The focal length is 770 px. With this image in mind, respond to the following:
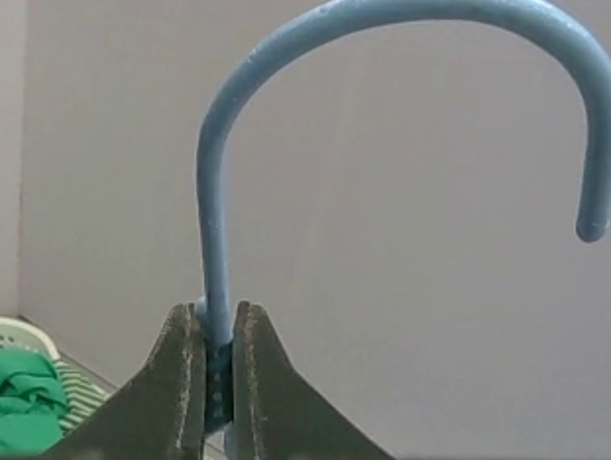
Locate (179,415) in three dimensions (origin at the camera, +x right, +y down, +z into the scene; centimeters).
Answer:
(-1.5, 2.1, 8.9)

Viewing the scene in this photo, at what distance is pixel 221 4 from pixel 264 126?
122 mm

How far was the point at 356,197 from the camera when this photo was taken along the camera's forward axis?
73.3 centimetres

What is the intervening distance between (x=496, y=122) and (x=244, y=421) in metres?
0.595

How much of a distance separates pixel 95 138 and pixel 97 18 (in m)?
0.135

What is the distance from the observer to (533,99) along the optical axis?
631 millimetres

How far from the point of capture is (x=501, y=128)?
651 mm

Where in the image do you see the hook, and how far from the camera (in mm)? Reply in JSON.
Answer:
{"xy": [407, 6], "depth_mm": 87}

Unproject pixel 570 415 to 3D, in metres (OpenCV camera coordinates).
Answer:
(0.234, 0.165, 0.711)

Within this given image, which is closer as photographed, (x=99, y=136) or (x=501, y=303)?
(x=501, y=303)

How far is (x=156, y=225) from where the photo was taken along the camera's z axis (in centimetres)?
85.7

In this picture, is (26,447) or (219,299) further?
(26,447)

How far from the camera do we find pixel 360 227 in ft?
2.434

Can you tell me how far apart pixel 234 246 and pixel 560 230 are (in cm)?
32.8

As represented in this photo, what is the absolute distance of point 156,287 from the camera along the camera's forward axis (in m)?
0.891

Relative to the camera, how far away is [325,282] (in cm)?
78.2

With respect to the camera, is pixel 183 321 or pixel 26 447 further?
pixel 26 447

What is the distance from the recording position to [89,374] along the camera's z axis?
999mm
